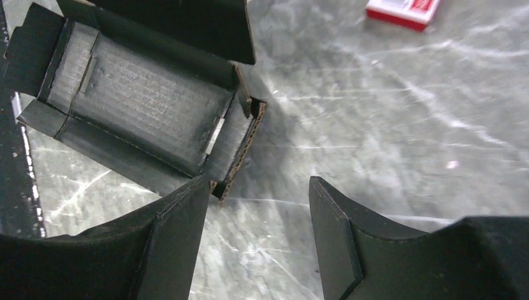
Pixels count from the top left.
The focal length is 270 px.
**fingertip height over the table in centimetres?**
4.5 centimetres

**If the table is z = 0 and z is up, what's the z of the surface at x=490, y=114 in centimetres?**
0.0 centimetres

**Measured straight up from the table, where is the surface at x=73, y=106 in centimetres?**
2.7 centimetres

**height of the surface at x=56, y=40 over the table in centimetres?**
3.5 centimetres

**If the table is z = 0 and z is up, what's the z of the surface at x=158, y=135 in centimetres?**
1.5 centimetres

